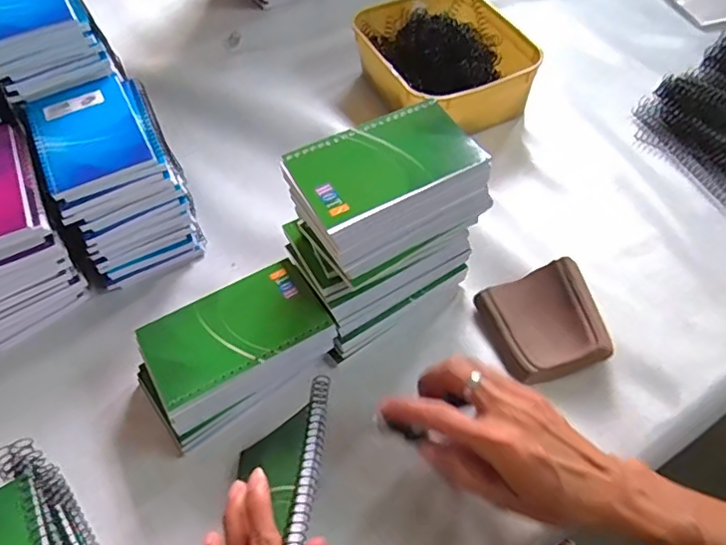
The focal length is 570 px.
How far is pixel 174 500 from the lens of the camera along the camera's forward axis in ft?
1.37

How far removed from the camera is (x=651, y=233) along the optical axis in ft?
1.72

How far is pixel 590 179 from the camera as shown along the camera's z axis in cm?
59.2

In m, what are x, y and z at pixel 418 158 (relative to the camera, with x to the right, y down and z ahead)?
(0.040, -0.082, 0.408)

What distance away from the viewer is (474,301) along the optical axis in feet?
1.59

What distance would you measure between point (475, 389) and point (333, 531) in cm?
14.1

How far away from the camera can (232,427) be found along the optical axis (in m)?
0.44

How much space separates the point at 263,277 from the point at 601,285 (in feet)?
0.94

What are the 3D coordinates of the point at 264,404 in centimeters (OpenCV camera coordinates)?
(-7.7, 10.4, 45.3)

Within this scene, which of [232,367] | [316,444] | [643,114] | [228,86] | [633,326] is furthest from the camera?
[228,86]

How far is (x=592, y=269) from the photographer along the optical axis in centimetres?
50.0

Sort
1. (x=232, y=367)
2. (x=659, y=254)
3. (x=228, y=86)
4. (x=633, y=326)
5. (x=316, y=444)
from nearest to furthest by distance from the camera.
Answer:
1. (x=316, y=444)
2. (x=232, y=367)
3. (x=633, y=326)
4. (x=659, y=254)
5. (x=228, y=86)

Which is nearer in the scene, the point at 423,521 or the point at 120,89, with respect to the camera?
the point at 423,521

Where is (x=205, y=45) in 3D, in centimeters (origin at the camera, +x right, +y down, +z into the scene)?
(-20.4, -29.5, 74.8)

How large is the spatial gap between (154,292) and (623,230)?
17.26 inches

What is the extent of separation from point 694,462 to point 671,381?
3.156 ft

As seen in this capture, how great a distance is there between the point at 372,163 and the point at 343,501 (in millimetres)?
236

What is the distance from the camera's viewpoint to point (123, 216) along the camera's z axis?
1.602ft

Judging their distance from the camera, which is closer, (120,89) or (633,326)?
(633,326)

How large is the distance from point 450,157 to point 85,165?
29.1cm

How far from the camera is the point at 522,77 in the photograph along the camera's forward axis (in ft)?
1.94

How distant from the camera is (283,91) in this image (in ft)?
2.24

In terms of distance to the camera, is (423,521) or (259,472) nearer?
(259,472)
